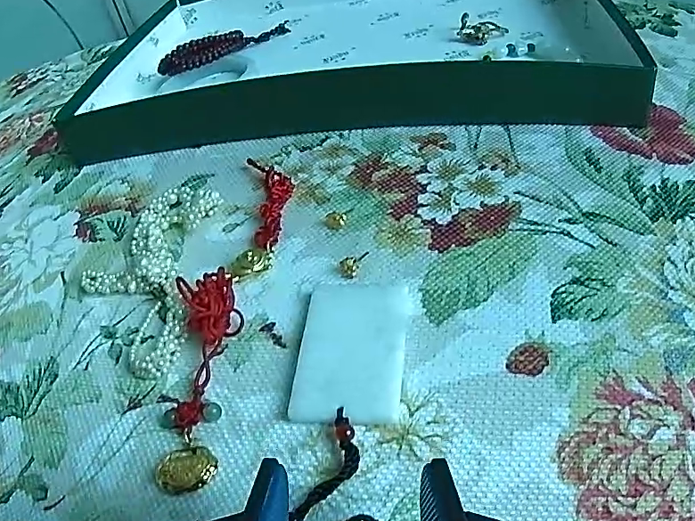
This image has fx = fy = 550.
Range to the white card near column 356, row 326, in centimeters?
The white card near column 356, row 326 has a depth from the camera of 18.9 cm.
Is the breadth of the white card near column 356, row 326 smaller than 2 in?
yes
